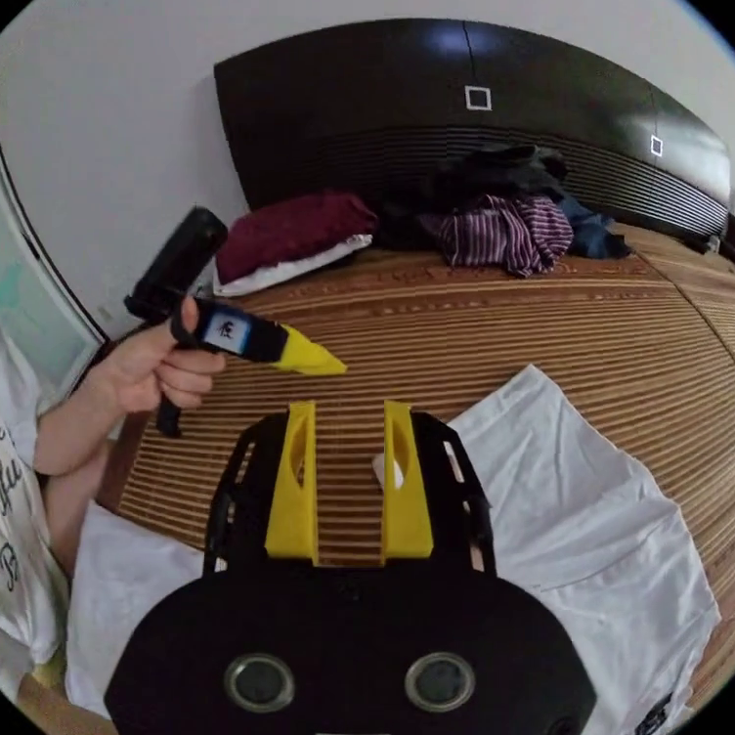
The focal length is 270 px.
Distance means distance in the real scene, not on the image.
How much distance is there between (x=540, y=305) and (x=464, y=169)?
0.505 metres

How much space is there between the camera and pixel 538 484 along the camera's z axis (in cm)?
29.7

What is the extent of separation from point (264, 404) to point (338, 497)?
8.13 inches

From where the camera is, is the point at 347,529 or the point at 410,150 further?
the point at 410,150

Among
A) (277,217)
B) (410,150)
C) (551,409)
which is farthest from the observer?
(410,150)

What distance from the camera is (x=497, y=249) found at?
1.939 ft

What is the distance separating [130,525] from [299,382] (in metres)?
0.392

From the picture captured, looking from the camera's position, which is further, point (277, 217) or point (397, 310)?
point (277, 217)

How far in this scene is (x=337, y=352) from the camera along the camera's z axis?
498mm

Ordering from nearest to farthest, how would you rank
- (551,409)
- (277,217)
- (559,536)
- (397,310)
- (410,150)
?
(559,536)
(551,409)
(397,310)
(277,217)
(410,150)

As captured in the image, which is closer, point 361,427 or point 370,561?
point 370,561

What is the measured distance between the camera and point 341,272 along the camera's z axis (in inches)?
27.04

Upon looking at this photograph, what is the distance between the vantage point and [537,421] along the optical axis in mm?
351

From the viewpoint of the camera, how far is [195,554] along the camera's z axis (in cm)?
27.1

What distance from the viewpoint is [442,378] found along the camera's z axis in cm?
42.8

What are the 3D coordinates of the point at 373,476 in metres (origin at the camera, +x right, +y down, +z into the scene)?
(0.009, 0.142, 0.343)

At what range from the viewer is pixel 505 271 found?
0.594 metres

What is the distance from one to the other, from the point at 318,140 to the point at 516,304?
3.277ft

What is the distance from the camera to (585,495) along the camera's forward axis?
26.8cm

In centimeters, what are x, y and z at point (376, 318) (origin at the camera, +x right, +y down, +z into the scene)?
(1.9, -9.9, 54.5)

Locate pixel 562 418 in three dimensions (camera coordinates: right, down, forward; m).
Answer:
(0.287, 0.074, 0.343)

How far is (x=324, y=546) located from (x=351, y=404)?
0.209m

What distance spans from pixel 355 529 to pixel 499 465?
0.202 m
